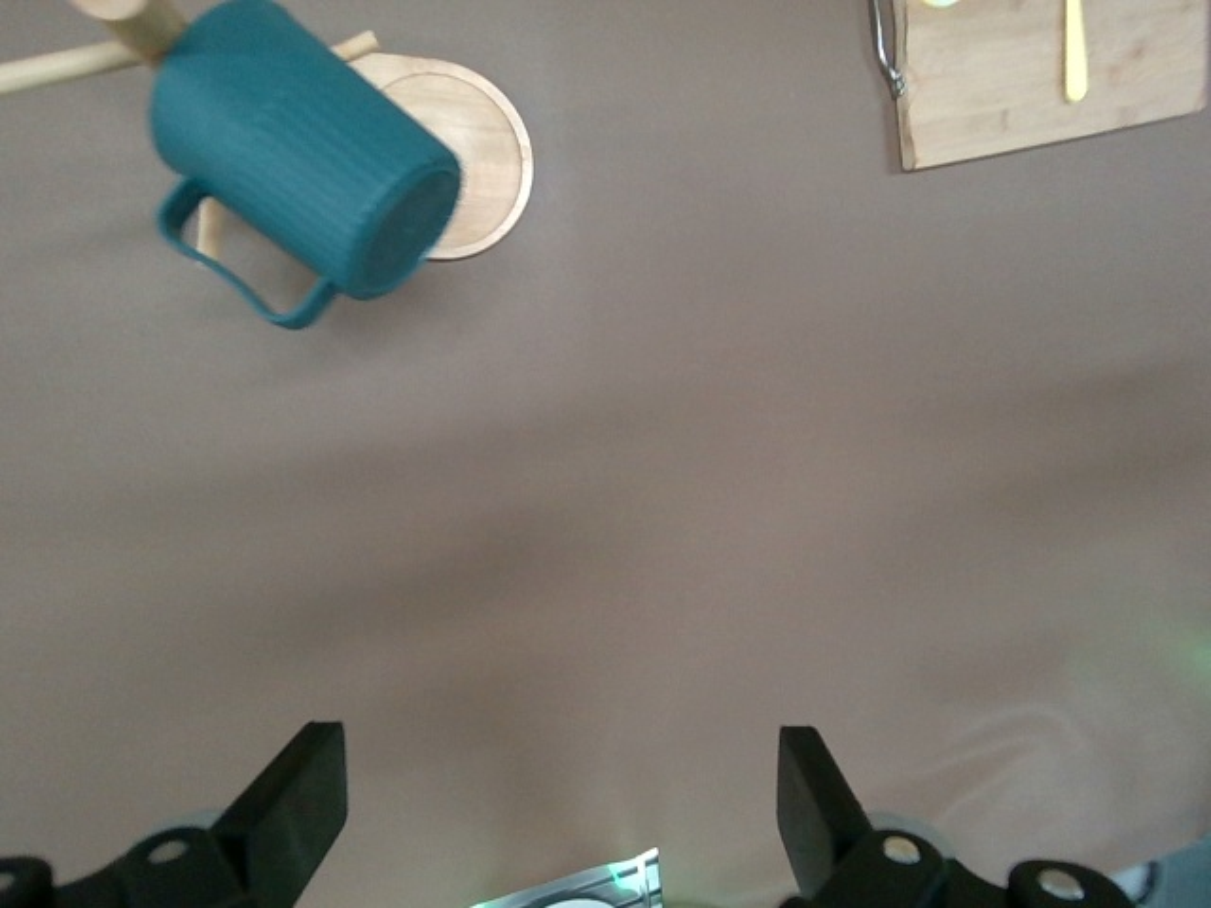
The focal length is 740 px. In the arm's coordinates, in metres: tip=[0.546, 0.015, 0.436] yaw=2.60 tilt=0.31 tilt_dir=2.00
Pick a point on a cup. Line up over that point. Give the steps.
Cup: pixel (267, 123)
Where the gripper would land: (454, 404)
Error right in the picture ≈ -0.072 m
Error up in the picture ≈ 0.157 m
Picture right, in the arm's axes = (cos(yaw), sin(yaw)) = (cos(2.60), sin(2.60)) = (-0.857, 0.516)
Picture up, in the arm's axes = (-sin(yaw), cos(yaw)) = (-0.516, -0.857)
Move = error right * picture right + error up * picture up = -0.072 * (-0.857, 0.516) + 0.157 * (-0.516, -0.857) = (-0.019, -0.172) m
Target = tip + move = (0.546, 0.015) + (-0.019, -0.172) = (0.527, -0.157) m
Length of the move = sqrt((-0.019)^2 + (-0.172)^2) = 0.173 m
Lined up already (within 0.02 m)? 0.173 >= 0.02, so no
